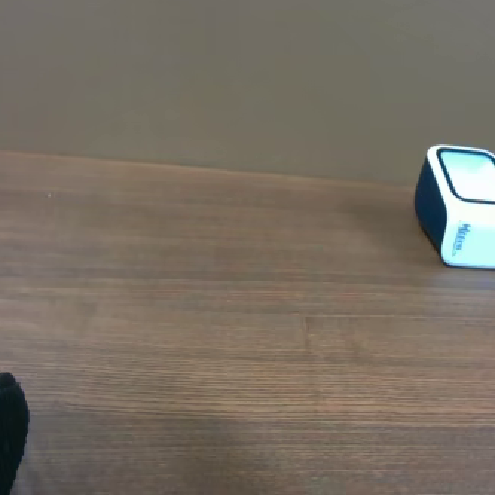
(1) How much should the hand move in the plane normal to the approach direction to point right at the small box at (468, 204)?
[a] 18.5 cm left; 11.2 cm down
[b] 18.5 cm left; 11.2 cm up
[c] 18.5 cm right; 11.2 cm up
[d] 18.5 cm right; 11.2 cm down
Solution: [d] 18.5 cm right; 11.2 cm down
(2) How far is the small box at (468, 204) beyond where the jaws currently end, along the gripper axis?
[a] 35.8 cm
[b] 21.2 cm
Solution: [a] 35.8 cm
